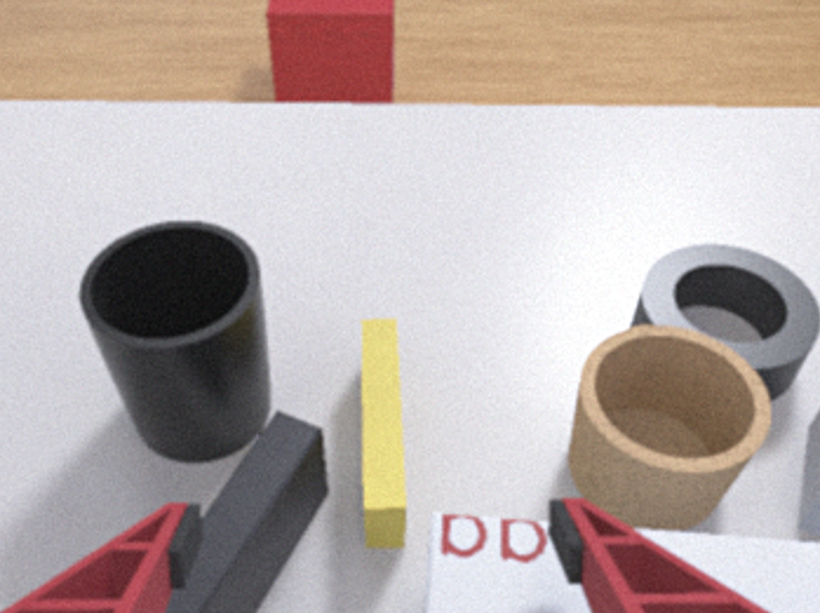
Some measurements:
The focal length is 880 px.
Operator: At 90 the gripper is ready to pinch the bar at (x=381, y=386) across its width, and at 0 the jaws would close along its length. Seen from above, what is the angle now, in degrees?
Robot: 90
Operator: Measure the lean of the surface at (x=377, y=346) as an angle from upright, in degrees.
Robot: 90
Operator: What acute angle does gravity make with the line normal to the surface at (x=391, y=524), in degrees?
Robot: 90
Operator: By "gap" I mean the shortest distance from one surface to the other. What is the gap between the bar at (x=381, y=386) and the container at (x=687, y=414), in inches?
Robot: 1.8
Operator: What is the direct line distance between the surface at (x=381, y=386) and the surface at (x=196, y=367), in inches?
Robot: 2.0
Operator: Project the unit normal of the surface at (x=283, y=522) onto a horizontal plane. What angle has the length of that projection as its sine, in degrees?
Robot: 90
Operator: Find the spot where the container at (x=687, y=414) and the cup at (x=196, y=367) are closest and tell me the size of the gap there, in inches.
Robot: 3.2
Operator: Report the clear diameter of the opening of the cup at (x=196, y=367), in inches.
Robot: 1.6
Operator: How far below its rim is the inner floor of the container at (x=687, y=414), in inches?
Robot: 1.2
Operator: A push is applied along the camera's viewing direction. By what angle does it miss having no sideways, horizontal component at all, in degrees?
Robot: 43
